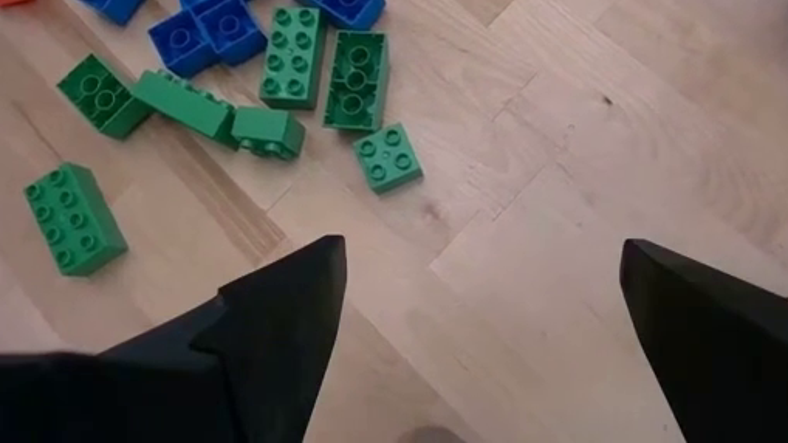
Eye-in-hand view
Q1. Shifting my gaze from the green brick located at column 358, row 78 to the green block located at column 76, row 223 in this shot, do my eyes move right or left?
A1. Left

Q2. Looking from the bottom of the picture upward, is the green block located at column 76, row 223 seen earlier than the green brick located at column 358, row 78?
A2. Yes

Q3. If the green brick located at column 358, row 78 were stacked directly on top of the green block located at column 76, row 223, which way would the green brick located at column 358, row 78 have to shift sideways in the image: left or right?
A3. Left

